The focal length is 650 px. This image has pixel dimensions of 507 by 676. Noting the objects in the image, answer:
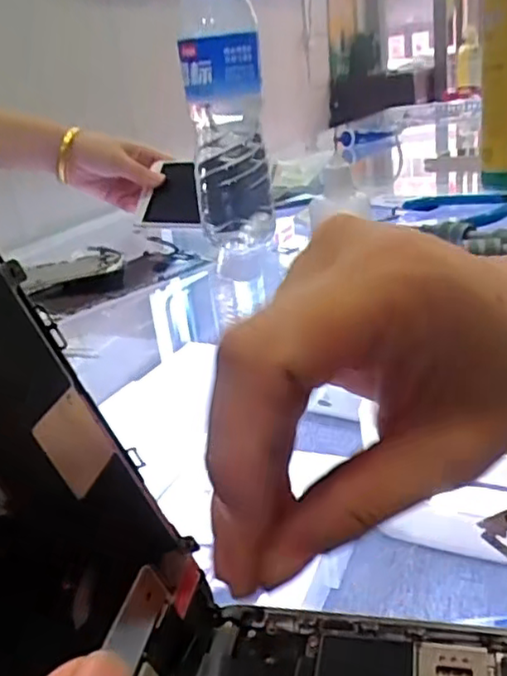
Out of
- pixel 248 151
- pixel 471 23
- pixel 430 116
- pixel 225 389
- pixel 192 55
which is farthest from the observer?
pixel 471 23

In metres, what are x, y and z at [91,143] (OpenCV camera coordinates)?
(-0.164, -0.196, 0.655)

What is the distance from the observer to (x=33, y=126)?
653 mm

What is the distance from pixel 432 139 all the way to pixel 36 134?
1.184 m

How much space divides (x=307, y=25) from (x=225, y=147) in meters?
2.428

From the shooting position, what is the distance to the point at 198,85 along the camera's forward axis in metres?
0.477

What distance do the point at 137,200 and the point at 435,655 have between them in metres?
0.574

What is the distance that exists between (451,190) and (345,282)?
753 mm

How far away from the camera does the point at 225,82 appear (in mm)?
476

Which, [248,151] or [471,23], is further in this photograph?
[471,23]

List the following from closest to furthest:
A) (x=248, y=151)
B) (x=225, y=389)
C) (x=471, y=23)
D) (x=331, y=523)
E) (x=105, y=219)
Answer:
(x=225, y=389), (x=331, y=523), (x=248, y=151), (x=105, y=219), (x=471, y=23)

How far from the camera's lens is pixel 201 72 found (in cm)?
47.1

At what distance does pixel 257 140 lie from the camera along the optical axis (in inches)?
20.62

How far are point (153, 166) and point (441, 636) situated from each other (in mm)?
588

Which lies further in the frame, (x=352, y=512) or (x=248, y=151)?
(x=248, y=151)

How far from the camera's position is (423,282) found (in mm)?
131

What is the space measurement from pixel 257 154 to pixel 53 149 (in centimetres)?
25.1

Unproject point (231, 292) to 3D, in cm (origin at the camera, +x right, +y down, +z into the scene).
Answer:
(-1.9, -3.9, 55.8)

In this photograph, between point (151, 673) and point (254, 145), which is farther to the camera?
point (254, 145)

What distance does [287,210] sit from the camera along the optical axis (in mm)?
658

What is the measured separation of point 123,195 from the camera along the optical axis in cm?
67.7

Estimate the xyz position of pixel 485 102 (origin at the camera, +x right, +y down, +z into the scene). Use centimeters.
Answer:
(21.0, -21.4, 58.6)

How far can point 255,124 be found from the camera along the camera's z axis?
50.7 centimetres
